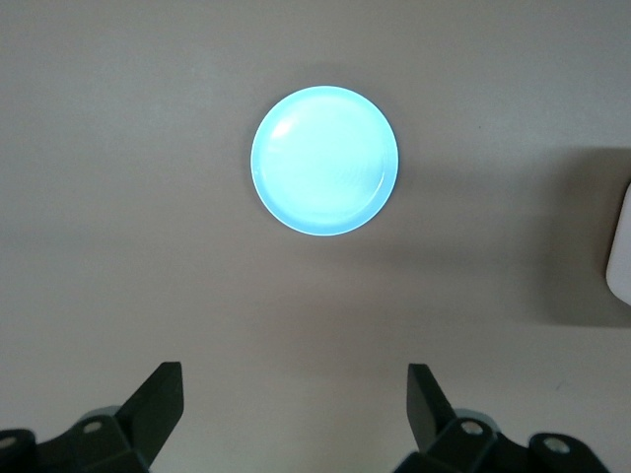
With respect to the fingers, the light blue plate at pixel x=325, y=157 is located on the right.
Moving straight along its axis, the tool tip reaches the level of the light blue plate at pixel x=325, y=157 after 34 cm.
Aligning the fingers with the light blue plate at pixel x=325, y=157, as seen in the wrist camera, takes a vertical move of 14 cm up.
